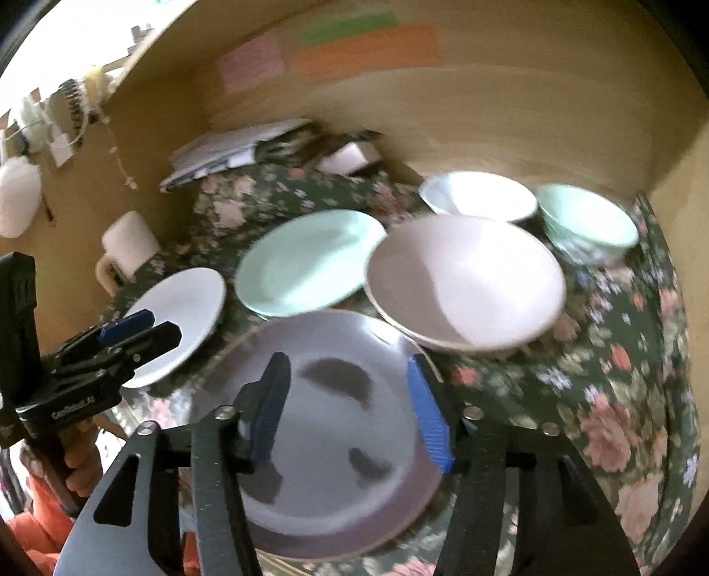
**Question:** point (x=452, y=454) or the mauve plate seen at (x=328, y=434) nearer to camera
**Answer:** point (x=452, y=454)

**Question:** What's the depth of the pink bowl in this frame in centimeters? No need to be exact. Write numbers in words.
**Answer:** twenty-four centimetres

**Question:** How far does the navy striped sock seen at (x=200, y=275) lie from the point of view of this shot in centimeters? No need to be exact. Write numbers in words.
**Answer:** navy striped sock not found

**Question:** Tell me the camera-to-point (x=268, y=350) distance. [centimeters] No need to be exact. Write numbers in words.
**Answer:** twenty-three centimetres

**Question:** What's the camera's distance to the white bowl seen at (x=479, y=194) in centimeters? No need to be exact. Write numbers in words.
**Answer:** thirty-three centimetres

